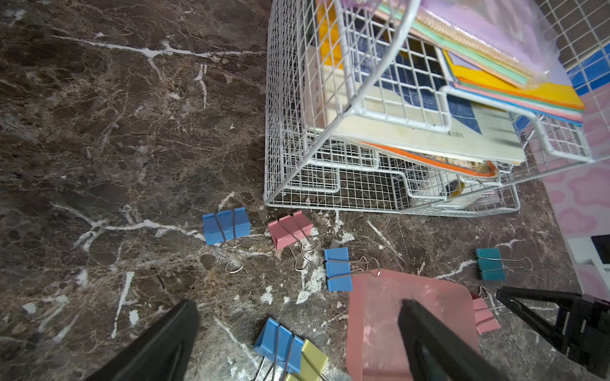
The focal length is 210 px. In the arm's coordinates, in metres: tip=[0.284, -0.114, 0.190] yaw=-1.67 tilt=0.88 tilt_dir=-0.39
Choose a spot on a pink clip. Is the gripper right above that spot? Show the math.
Pink clip: at (295, 223)
Where the gripper would land: (249, 288)
Gap right in the image ≈ 0.051 m
Gap up in the image ≈ 0.072 m
Image right, in the arm's axes = (cos(yaw), sin(yaw)) = (cos(-1.67), sin(-1.67)) = (-0.099, -0.995)
Image up, in the arm's axes = (-sin(yaw), cos(yaw)) = (0.995, -0.099)
Move = gap right · image right + gap up · image up = 0.051 · (-0.099, -0.995) + 0.072 · (0.995, -0.099) = (0.067, -0.058) m
Goal = tip + move = (0.284, -0.114) + (0.067, -0.058) = (0.351, -0.172) m
Distance to move = √(0.067² + (-0.058)²) = 0.089 m
Lined up (within 0.02 m)? 0.089 ≥ 0.02, so no
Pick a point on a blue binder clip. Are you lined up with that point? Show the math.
Blue binder clip: at (278, 344)
Where the gripper would land: (249, 288)
Gap right in the image ≈ 0.034 m
Gap up in the image ≈ -0.053 m
Image right, in the arm's axes = (cos(yaw), sin(yaw)) = (cos(-1.67), sin(-1.67)) = (-0.099, -0.995)
Image up, in the arm's axes = (-sin(yaw), cos(yaw)) = (0.995, -0.099)
Move = gap right · image right + gap up · image up = 0.034 · (-0.099, -0.995) + (-0.053) · (0.995, -0.099) = (-0.056, -0.029) m
Goal = tip + move = (0.284, -0.114) + (-0.056, -0.029) = (0.228, -0.143) m
Distance to move = √((-0.056)² + (-0.029)²) = 0.063 m
Lined up (within 0.02 m)? 0.063 ≥ 0.02, so no
